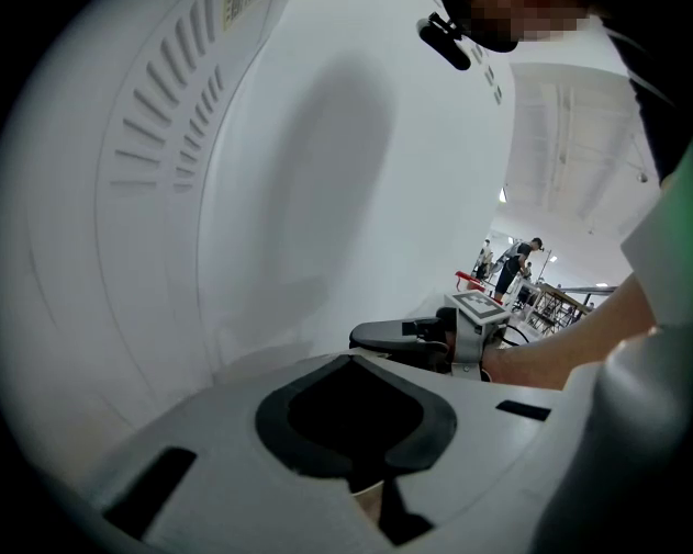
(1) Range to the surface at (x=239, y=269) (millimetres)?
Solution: 247 mm, roughly.
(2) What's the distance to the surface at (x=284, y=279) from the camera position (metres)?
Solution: 0.299 m from the camera.
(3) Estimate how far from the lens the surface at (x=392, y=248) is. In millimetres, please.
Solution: Its depth is about 413 mm.
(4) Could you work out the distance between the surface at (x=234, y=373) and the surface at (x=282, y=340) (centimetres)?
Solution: Around 15.1 cm.
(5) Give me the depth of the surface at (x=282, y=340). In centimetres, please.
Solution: 35.8 cm, roughly.
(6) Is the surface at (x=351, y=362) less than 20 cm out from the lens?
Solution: yep
